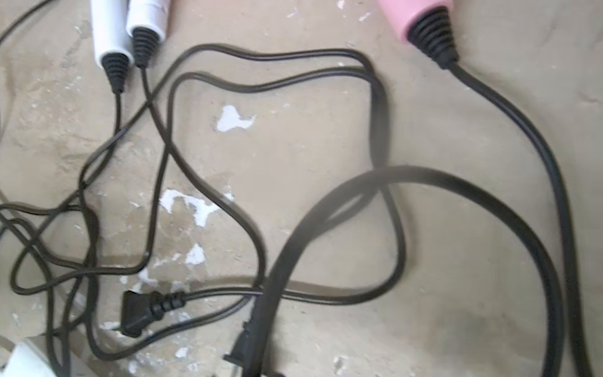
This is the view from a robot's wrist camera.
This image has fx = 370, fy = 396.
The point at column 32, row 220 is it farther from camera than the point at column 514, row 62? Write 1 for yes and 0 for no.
1
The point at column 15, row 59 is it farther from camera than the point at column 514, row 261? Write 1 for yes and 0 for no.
1
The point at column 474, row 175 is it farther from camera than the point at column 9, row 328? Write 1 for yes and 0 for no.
0
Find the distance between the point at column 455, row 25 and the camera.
25.3 centimetres
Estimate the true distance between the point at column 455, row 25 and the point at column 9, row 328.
39.7 centimetres
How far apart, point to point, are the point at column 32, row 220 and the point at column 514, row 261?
36.4 centimetres
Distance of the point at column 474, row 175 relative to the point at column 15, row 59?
48.1 centimetres
